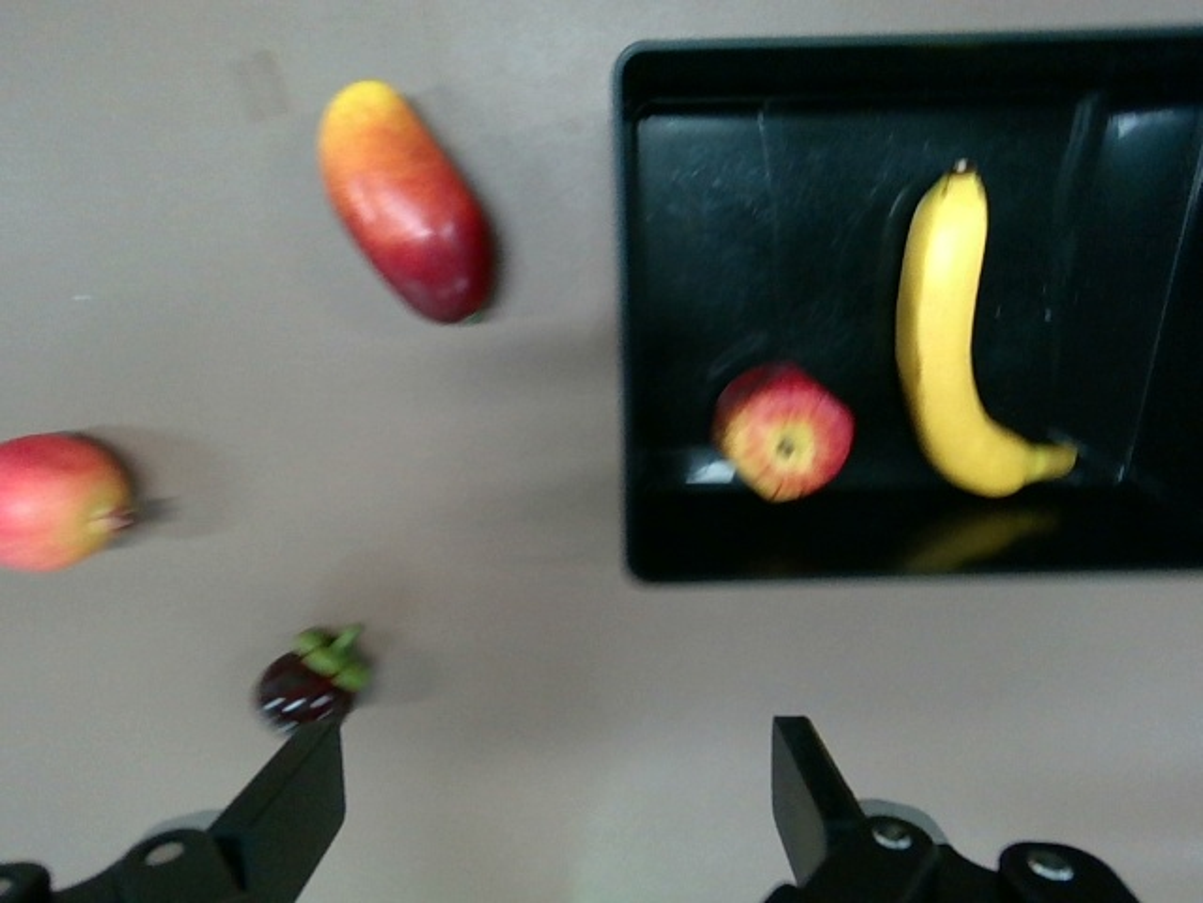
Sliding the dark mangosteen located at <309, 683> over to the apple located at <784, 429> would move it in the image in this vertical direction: up.
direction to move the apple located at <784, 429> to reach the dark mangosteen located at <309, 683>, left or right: left
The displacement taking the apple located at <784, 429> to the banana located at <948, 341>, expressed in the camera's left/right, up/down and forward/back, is 4 inches right, 2 inches up and 0 inches forward.
